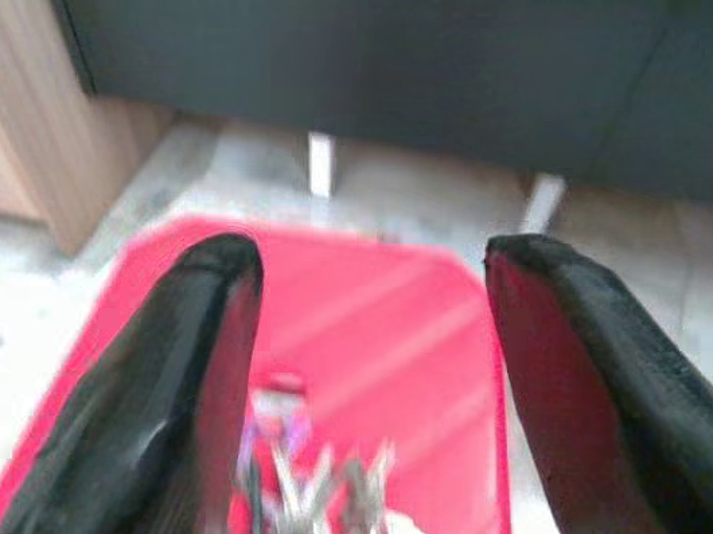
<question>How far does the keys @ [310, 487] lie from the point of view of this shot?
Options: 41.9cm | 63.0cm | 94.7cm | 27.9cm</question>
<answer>27.9cm</answer>
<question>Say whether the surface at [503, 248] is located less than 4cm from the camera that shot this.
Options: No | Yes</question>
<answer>No</answer>
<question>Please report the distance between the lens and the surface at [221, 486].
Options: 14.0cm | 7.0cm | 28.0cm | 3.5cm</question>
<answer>7.0cm</answer>
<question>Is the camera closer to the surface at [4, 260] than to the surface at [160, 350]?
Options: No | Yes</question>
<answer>No</answer>
